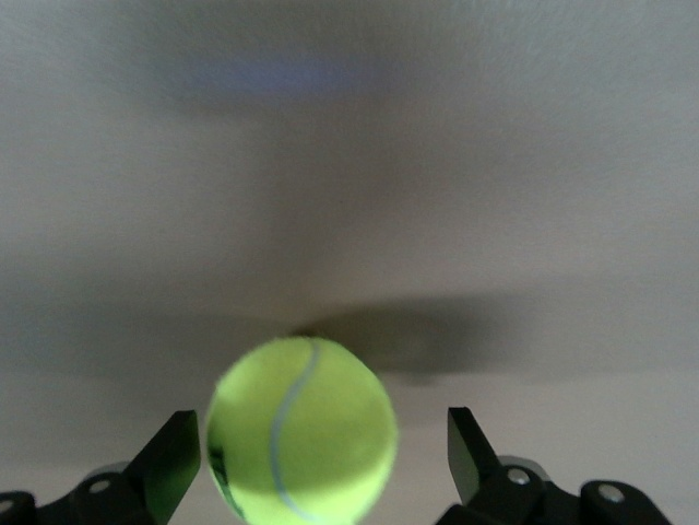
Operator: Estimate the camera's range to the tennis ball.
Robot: ~5.1 inches
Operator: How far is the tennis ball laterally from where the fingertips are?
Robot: left 0.2 inches
